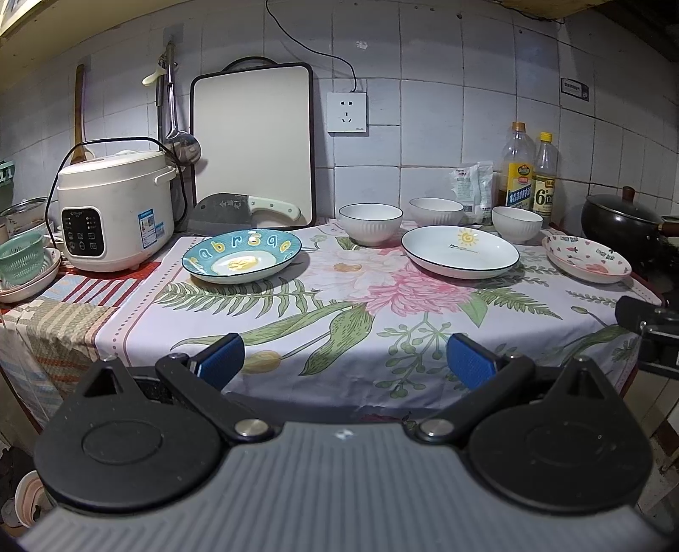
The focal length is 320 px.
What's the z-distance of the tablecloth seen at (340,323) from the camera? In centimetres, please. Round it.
It's about 37 cm away.
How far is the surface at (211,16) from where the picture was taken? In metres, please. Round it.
0.52 m or so.
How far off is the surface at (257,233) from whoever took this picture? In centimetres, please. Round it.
Depth: 58 cm.
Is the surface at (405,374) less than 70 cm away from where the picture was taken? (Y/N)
Y.
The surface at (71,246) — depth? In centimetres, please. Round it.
Around 43 cm.
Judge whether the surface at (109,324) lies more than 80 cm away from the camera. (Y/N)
N.
